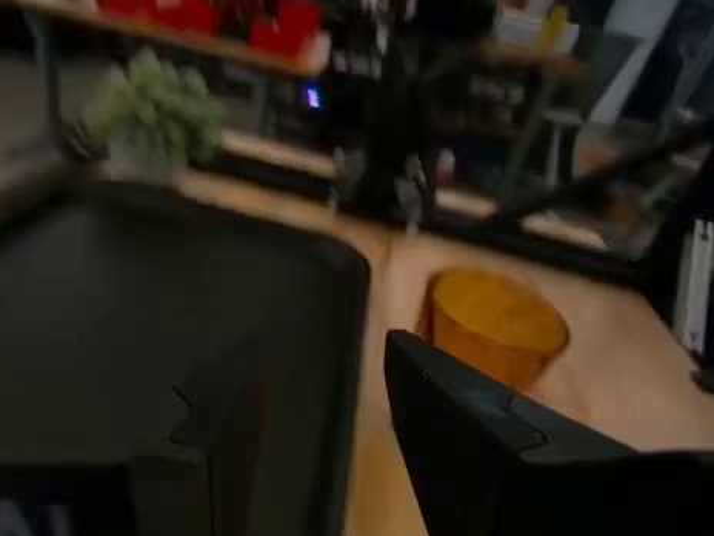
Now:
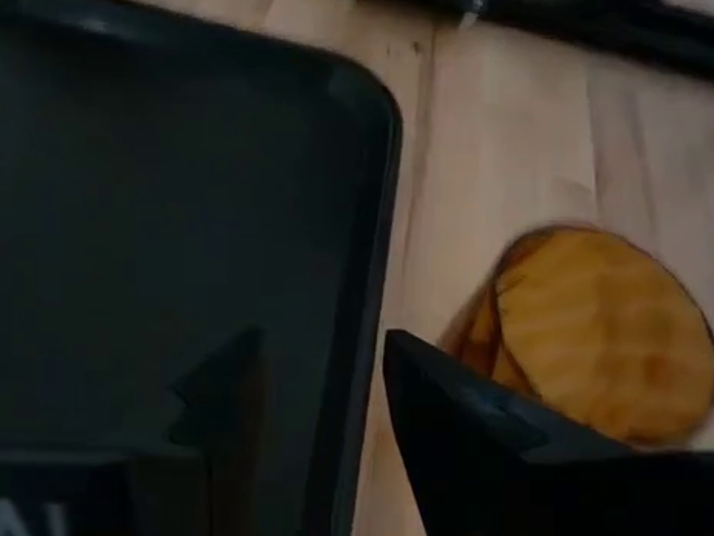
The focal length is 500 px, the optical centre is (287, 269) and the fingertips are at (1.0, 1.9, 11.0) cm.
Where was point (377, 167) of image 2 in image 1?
[353, 285]
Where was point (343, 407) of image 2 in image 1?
[340, 413]
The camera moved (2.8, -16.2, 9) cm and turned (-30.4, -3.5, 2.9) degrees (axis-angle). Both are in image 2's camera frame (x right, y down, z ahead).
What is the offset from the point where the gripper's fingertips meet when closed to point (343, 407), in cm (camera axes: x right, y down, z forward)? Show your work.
Match in image 1: (340, 413)
Lens distortion: small
With the camera's turn undone = (340, 413) rotated by (30.4, 3.5, -2.9) degrees = (372, 138)
Disparity in y = 138 − 407 = -269 px
Pixels from centre = 138 − 269 = -131 px
Depth = (focal length × move down − pixels from centre × move ahead) / disparity = (500 × (-16.2) − (-131) × 9) / (-269) = (-8100 − (-1179)) / (-269) = -6921 / (-269) = 25.7 cm
Right of the camera = (x − centre x) × depth / focal length = (343 − 287) × 25.7 / 500 = 2.9 cm
Down from the camera = (y − centre y) × depth / focal length = (407 − 269) × 25.7 / 500 = 7.1 cm
From the fingertips = (right, down, depth) − fingertips = (2.9, 7.1, 25.7) − (1.0, 1.9, 11.0) = (1.9, 5.2, 14.7) cm
Between the fingers? no
